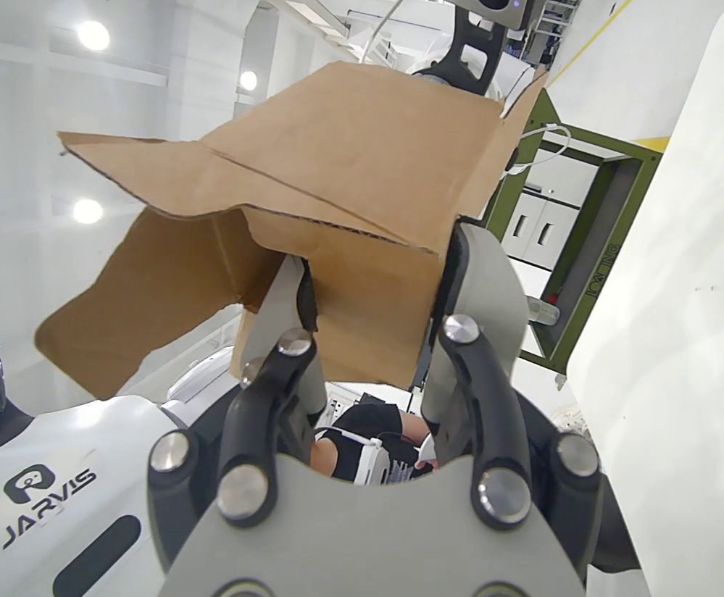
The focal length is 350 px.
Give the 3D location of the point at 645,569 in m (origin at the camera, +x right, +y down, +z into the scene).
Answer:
(0.266, 0.261, 0.311)

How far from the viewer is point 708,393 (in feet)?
0.939

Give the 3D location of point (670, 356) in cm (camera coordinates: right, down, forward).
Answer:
(33.7, 6.7, 35.0)

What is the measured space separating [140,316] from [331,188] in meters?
0.074

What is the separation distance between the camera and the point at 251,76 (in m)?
4.159

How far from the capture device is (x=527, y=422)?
0.076 meters

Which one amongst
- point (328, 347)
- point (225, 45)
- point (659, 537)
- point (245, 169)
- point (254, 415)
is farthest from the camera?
point (225, 45)

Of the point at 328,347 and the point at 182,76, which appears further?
the point at 182,76

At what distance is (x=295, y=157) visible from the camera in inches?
4.02

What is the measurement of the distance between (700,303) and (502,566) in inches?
16.61

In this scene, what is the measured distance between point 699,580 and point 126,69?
469.3 cm

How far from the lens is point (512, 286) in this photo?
0.302 ft

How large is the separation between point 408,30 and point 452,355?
5.045 meters

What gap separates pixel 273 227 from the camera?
4.09 inches

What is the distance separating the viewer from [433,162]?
0.339 ft

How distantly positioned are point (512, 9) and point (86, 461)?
17.23 inches

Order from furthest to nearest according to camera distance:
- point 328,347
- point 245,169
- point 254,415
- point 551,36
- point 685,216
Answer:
point 551,36 → point 685,216 → point 328,347 → point 245,169 → point 254,415

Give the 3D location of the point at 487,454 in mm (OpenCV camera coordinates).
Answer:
(23, 29, 66)

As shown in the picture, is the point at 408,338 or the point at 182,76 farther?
the point at 182,76

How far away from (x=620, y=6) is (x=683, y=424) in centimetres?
319.2

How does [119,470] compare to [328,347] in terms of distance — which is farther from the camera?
[119,470]

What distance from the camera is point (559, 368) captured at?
3.169 feet

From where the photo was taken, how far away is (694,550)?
261 mm
